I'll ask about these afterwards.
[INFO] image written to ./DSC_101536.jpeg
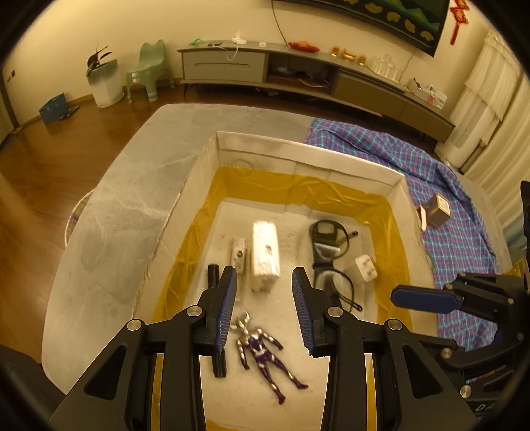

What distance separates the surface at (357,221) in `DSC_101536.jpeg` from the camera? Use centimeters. It's about 27.6 centimeters away.
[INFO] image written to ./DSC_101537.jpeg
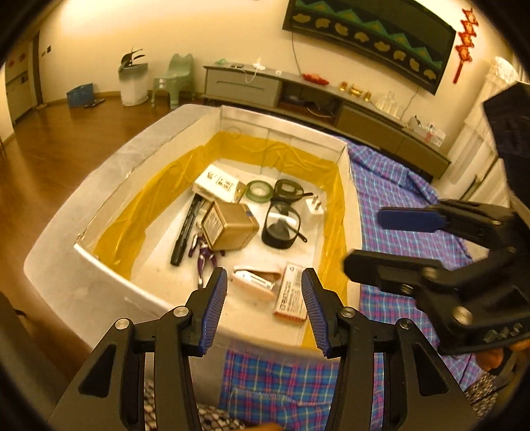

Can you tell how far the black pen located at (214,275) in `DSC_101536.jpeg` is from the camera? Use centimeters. Depth: 22.5 centimeters.
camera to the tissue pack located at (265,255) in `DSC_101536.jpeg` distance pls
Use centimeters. 17.7 centimeters from the camera.
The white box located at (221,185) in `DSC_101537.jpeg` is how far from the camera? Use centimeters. Roughly 29.5 centimeters from the viewpoint.
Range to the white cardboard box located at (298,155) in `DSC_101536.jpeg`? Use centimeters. The depth is 20.1 centimeters.
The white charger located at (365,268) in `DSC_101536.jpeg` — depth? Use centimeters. 21.0 centimeters, roughly.
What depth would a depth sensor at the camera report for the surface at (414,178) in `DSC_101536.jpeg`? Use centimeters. The depth is 37.5 centimeters.
